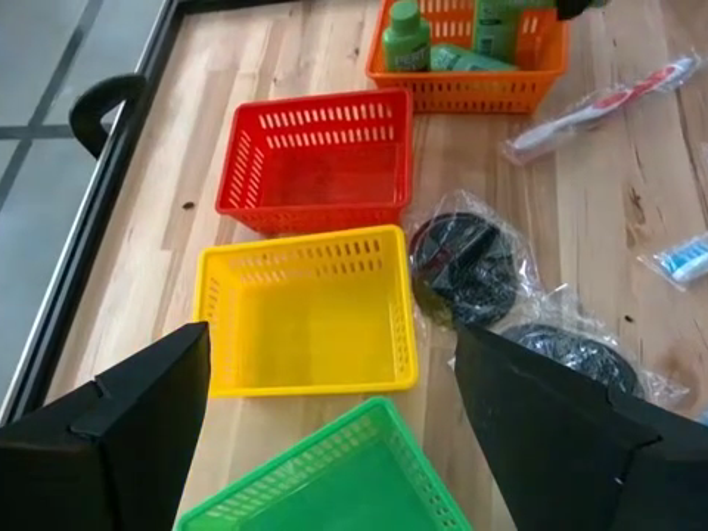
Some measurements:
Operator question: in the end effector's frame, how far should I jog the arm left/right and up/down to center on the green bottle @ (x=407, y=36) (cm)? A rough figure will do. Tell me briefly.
Move the gripper 8 centimeters right and 10 centimeters up.
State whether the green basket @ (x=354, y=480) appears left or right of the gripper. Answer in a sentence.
Relative to the end effector, the green basket @ (x=354, y=480) falls on the right.
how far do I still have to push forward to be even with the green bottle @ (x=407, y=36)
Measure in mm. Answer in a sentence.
The approach depth from the fingertips to the green bottle @ (x=407, y=36) is about 316 millimeters.
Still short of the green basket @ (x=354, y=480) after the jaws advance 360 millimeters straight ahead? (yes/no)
no
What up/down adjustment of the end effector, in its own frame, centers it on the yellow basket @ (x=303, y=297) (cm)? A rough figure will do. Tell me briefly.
Move the gripper 10 centimeters down.
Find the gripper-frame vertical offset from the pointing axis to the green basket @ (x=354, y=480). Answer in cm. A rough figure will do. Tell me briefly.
Shift 19 centimeters down.
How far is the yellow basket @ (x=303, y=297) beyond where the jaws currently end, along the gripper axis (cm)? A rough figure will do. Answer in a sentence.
Projected onto the approach axis, the distance from the fingertips to the yellow basket @ (x=303, y=297) comes to 26 centimeters.
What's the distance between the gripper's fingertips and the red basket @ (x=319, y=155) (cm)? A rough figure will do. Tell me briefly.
The red basket @ (x=319, y=155) sits 36 centimeters from the gripper's fingertips.
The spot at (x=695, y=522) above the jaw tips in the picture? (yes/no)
No.
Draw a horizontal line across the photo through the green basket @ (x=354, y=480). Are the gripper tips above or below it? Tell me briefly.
In the photo, the gripper tips are above the green basket @ (x=354, y=480).
